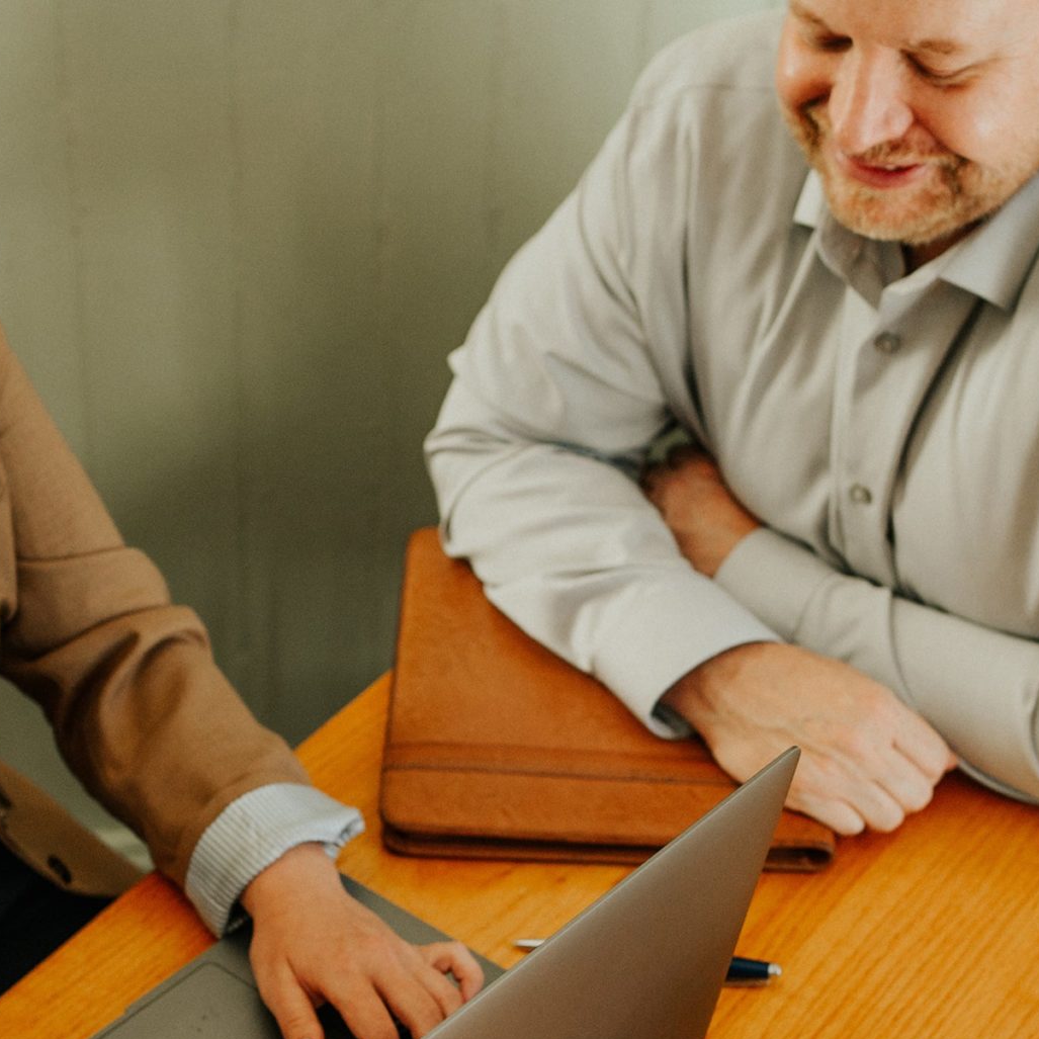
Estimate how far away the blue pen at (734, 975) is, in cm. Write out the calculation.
Edges: (516, 949), (780, 974)
True size across the view ≈ 16.3 cm
Apparent size = √((780 − 516)² + (974 − 949)²) = 265 px
Focal length ≈ 1640 px
Depth = focal length × true size ÷ apparent size = 1640 × 16.3 ÷ 265 = 100.9 cm
